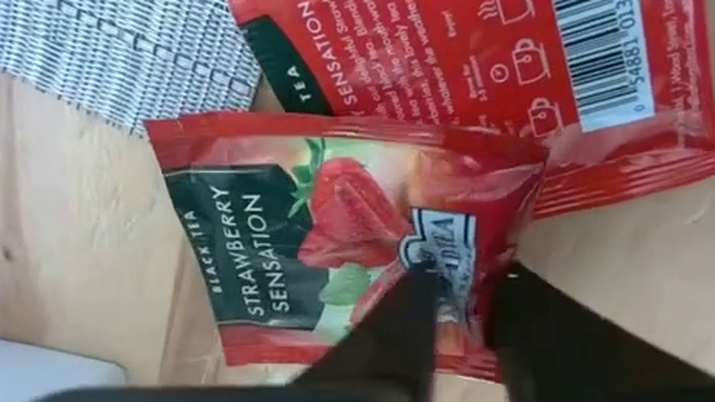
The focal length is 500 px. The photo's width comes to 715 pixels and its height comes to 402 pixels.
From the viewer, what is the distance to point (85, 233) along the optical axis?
111mm

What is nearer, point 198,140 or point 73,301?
point 198,140

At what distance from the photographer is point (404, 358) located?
2.53 inches

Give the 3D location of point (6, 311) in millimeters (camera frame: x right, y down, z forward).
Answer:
(-83, 26, 129)

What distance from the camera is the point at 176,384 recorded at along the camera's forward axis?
13.3 cm

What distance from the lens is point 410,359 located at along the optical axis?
0.210 ft

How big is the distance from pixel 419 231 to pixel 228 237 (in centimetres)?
3.6

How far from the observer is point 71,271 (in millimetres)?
118

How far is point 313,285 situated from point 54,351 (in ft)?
0.27

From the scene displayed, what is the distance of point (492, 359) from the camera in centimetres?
9.4

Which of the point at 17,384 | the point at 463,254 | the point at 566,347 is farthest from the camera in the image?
the point at 17,384

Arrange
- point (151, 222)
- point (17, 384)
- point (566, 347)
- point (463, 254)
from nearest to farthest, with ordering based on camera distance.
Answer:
point (566, 347) < point (463, 254) < point (151, 222) < point (17, 384)

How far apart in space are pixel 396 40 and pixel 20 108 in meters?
0.07

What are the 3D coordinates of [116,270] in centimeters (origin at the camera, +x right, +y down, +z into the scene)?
(-5.2, 1.5, 11.5)

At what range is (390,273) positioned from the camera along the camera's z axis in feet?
0.30

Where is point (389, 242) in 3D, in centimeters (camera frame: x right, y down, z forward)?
(0.6, 0.7, 8.8)

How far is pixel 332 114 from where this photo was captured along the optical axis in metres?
0.08

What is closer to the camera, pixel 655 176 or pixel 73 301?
pixel 655 176

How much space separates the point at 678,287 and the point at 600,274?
0.56 inches

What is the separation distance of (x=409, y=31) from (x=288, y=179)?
0.105ft

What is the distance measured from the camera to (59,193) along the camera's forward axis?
0.354ft

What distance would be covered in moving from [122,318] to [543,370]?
0.323 ft

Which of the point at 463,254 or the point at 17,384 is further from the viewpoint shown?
the point at 17,384
